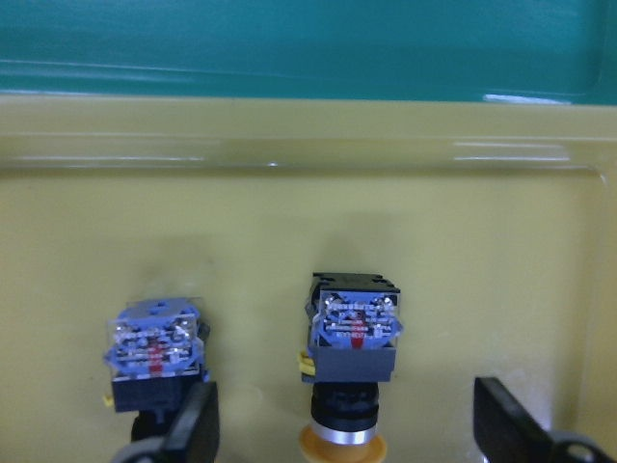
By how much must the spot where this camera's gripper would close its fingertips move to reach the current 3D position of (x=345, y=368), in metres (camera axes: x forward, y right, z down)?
(0.022, 0.002, -0.003)

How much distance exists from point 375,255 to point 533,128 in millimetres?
84

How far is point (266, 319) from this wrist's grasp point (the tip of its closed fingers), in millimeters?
59

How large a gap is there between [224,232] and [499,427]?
0.13m

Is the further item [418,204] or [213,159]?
[418,204]

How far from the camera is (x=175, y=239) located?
19.3 centimetres

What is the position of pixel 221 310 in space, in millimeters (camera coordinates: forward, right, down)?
(202, -42, 37)

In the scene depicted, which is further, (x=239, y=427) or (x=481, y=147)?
(x=239, y=427)

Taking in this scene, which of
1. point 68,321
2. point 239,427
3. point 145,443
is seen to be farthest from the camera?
point 239,427

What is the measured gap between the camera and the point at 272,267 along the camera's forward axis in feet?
0.66

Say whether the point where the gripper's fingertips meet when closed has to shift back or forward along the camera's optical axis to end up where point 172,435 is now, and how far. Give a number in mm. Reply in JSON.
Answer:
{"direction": "back", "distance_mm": 45}

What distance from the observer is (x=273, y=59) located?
185mm

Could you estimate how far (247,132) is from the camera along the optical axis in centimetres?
15.9

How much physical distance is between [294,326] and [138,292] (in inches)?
2.81

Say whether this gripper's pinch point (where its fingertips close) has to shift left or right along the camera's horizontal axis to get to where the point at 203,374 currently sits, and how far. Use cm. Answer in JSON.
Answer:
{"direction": "left", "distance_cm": 5.6}

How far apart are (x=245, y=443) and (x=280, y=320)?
6.5cm

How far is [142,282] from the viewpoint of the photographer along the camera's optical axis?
0.20 m

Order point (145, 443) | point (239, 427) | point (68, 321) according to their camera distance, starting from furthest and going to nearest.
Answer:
point (239, 427), point (68, 321), point (145, 443)

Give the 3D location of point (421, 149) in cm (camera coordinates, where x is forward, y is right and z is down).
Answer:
(17.7, 4.3, -3.1)

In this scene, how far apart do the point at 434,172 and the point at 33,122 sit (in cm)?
15.7

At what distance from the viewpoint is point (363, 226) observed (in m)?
0.20

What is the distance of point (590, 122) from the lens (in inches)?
6.98

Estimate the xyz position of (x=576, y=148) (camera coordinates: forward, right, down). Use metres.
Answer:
(0.185, 0.110, -0.034)

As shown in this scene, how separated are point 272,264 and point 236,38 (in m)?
0.10

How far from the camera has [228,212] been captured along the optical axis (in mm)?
193

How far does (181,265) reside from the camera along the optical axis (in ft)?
0.64

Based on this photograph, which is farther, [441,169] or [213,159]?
[441,169]
